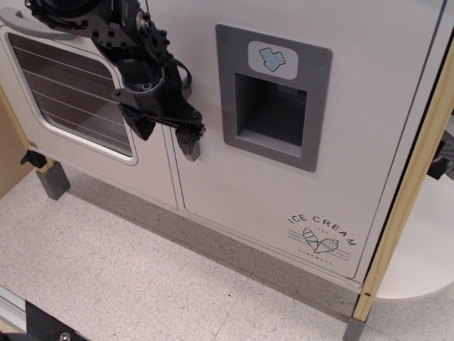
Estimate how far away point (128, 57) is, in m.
0.365
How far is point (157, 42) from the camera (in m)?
0.368
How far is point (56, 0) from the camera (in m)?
0.256
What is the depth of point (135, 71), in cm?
37.4
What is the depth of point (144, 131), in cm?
48.8
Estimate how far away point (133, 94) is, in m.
0.392
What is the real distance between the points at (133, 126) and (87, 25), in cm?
18.9
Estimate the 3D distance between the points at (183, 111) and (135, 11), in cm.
12.8
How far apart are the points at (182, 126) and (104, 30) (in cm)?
15.4
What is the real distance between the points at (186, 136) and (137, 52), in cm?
10.3
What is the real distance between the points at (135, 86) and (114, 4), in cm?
10.2
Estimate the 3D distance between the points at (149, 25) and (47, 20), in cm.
7.9
